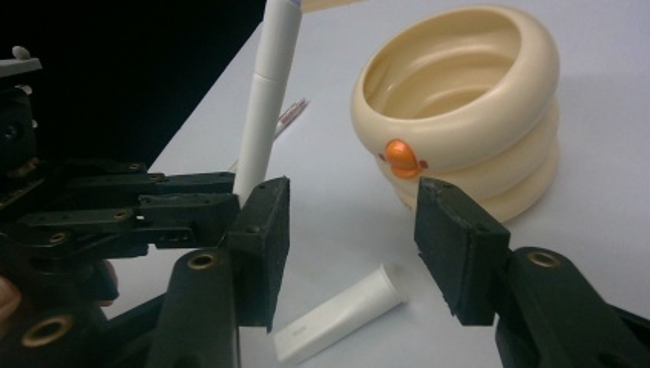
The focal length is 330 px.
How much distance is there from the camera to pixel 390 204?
0.832 ft

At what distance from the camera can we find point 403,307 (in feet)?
0.683

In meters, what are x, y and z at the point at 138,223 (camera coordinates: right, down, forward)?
(-0.079, 0.017, 0.142)

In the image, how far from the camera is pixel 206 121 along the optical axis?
19.37 inches

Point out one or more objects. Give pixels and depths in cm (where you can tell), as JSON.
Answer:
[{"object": "cap", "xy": [344, 312], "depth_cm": 20.4}, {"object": "holder", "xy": [468, 98]}]

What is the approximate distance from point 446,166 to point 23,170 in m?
0.204

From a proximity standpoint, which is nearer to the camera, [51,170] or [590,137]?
[51,170]

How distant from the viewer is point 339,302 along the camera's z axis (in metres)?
0.208

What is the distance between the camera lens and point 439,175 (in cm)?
16.4

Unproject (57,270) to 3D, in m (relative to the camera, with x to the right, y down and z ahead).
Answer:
(-0.106, 0.035, 0.131)

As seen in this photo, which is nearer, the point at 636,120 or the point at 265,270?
the point at 265,270

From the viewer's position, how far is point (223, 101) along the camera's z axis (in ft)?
1.632

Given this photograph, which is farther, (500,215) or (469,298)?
(500,215)

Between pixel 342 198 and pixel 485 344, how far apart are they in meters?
0.146

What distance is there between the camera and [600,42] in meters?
0.236

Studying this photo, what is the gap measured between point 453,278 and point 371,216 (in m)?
0.177

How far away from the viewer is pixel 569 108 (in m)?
0.221

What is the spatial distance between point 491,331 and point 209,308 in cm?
17.3
